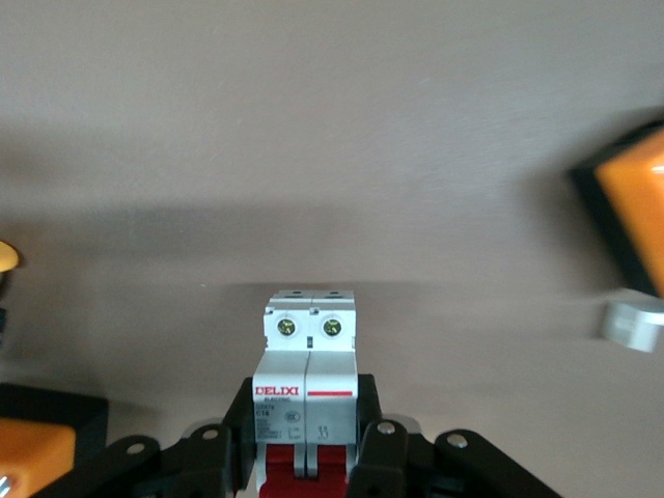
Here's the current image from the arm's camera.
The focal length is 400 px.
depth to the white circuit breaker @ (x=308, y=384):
14.2 cm
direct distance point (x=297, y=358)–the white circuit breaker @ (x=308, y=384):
1.6 cm
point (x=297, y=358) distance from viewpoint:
15.6 cm
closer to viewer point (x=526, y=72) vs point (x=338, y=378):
point (x=338, y=378)
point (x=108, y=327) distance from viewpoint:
22.9 cm
